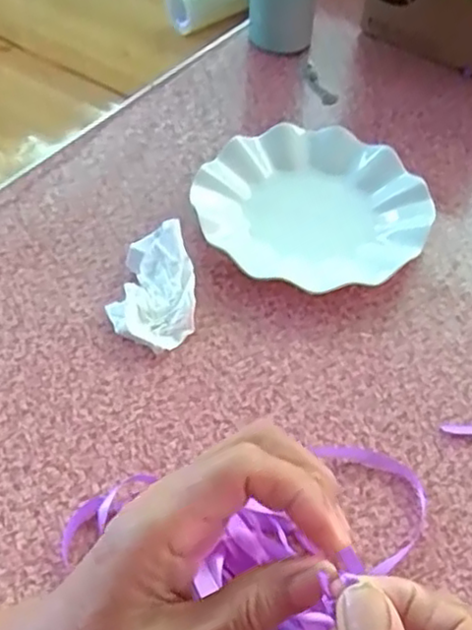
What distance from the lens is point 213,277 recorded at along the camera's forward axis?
512 millimetres

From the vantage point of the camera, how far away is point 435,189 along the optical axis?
0.576 meters

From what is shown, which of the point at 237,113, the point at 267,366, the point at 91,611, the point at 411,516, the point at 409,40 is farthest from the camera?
the point at 409,40

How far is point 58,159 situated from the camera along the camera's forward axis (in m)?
0.591

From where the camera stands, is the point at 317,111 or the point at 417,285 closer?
the point at 417,285

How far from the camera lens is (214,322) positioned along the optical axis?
1.590 ft

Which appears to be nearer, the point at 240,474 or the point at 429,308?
the point at 240,474

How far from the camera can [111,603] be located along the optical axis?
0.735 feet

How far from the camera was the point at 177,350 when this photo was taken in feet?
1.533

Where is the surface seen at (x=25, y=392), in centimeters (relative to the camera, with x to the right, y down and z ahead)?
(-13.8, 5.1, 44.7)

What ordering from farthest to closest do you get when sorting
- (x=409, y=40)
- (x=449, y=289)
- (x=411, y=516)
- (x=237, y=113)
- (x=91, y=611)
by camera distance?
(x=409, y=40)
(x=237, y=113)
(x=449, y=289)
(x=411, y=516)
(x=91, y=611)

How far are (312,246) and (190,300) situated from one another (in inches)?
4.33

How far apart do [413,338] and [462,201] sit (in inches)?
6.31

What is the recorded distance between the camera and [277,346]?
47.2 cm

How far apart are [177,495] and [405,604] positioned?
85 millimetres

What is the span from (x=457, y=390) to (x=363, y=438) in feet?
0.265

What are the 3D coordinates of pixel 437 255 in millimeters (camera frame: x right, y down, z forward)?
(161, -48, 526)

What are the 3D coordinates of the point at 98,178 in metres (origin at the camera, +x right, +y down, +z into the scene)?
(-0.114, -0.114, 0.578)

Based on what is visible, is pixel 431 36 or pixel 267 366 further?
pixel 431 36

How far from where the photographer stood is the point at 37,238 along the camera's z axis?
0.531 metres

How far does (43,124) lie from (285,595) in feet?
2.026

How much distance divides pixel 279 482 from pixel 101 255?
337 mm

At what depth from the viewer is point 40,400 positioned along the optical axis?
1.450ft
